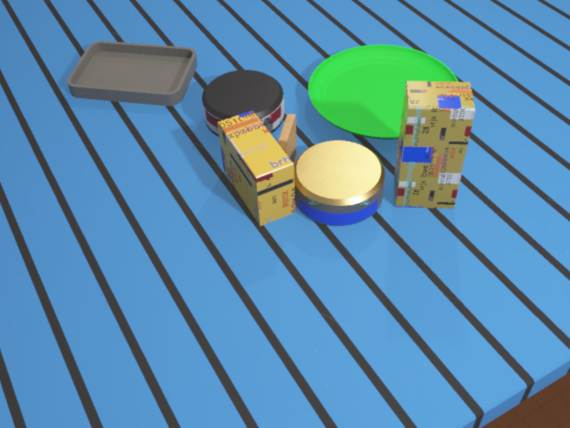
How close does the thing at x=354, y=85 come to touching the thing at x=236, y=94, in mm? 28
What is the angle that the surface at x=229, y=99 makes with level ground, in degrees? 0
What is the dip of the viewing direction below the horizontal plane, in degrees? 47
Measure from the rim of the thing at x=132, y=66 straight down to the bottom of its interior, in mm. 12
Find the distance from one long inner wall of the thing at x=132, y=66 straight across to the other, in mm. 82
